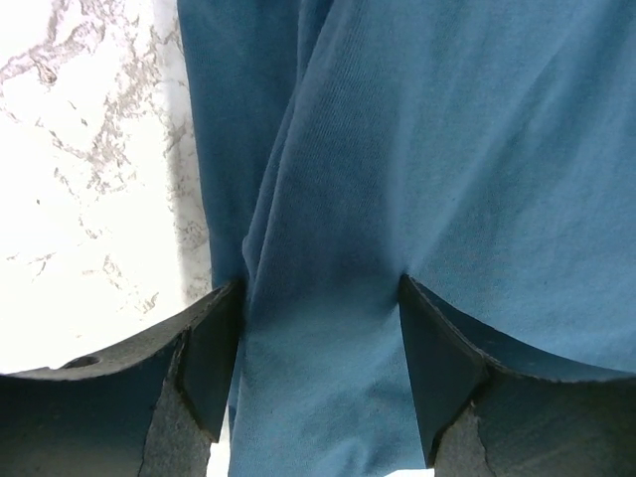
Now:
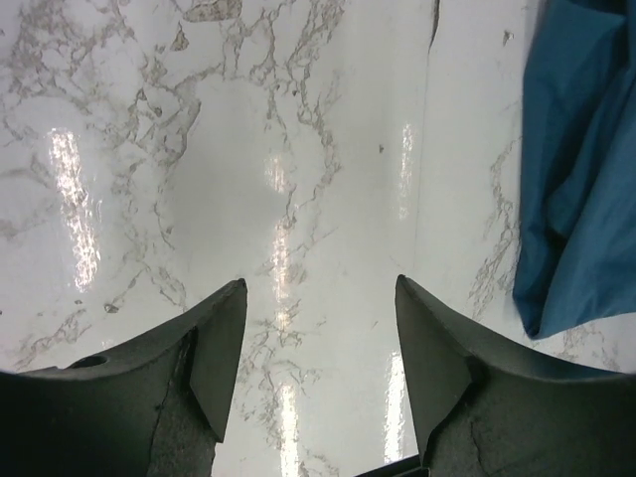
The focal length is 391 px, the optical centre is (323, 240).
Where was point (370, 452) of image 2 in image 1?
out of view
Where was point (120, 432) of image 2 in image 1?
on the gripper
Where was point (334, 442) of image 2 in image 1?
out of view
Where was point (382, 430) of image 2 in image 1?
out of view
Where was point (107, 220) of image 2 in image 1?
hidden
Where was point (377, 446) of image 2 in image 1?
out of view
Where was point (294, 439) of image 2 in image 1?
out of view
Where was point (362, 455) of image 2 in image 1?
out of view
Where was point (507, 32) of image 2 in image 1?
out of view
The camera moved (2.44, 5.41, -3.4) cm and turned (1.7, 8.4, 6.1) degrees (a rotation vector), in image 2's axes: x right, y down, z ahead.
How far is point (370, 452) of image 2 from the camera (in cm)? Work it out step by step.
Match in image 1: out of view, so can't triangulate
Estimated depth ≈ 28.6 cm
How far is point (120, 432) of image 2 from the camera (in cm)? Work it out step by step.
Match in image 1: it moves with the camera, so can't triangulate
Estimated depth ≈ 6.0 cm
